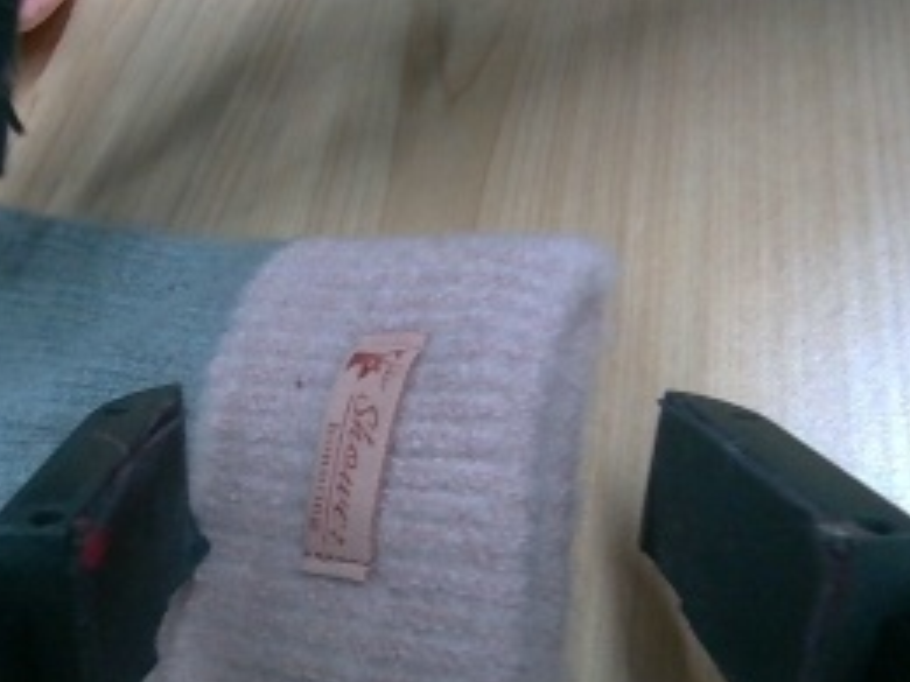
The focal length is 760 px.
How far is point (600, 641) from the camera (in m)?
0.108
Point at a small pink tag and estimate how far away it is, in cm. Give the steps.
Location: (372, 375)
Opposite edges: (322, 443), (384, 457)
Size in the image = sqrt((384 - 322)**2 + (457 - 443)**2) = 64 px
Actual size ~ 1.1 cm
Depth = focal length * actual size / size in the image = 760 * 1.1 / 64 = 13.1 cm
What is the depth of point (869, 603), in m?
0.063
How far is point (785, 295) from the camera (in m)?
0.123
